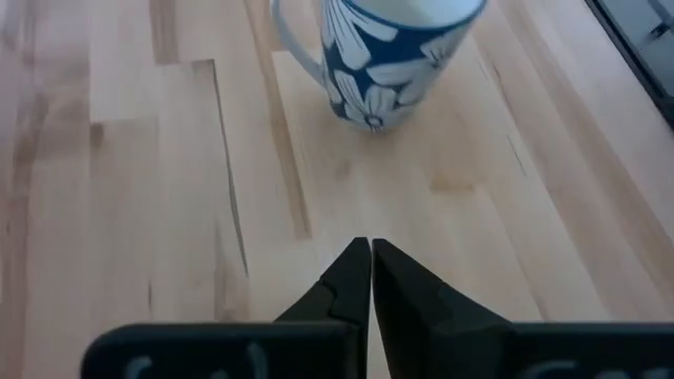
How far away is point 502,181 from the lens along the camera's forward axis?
0.251 meters

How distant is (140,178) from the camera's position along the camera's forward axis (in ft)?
0.721

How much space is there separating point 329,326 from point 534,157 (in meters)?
0.276

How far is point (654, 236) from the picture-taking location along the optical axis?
24.8cm

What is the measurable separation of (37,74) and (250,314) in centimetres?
22.7

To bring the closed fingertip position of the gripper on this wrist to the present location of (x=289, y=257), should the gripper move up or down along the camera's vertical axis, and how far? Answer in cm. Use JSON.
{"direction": "down", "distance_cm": 2.1}

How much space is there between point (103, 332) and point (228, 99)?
0.166 m

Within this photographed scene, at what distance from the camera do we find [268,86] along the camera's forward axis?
258 mm

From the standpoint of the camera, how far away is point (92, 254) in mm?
200

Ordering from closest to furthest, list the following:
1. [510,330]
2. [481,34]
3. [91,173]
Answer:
[510,330] < [91,173] < [481,34]

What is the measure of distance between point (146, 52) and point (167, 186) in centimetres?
11.5

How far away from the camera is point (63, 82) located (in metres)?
0.239

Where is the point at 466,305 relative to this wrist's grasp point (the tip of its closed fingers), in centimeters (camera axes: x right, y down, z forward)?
(1.4, 0.2, -4.6)

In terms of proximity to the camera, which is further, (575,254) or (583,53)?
(583,53)

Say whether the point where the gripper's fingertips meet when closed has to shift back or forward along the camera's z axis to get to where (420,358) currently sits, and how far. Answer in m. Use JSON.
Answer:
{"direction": "back", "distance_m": 0.048}

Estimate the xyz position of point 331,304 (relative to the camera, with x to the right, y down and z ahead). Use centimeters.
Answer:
(-0.2, 2.1, 6.4)

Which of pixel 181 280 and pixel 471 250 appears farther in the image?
pixel 471 250

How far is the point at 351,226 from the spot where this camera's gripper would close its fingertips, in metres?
0.115

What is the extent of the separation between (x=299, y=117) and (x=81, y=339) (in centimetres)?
18.7

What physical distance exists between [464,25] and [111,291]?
23.8cm

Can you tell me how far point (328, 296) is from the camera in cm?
6.8

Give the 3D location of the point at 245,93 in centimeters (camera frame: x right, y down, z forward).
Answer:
(-7.0, -7.4, 25.3)

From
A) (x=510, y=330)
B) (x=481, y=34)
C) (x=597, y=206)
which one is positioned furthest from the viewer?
(x=481, y=34)

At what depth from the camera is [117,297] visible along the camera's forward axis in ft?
0.632

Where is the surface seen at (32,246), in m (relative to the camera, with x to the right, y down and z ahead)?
(-0.180, 0.032, 0.197)

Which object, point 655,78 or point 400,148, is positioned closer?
point 400,148

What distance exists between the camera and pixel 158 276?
0.654 feet
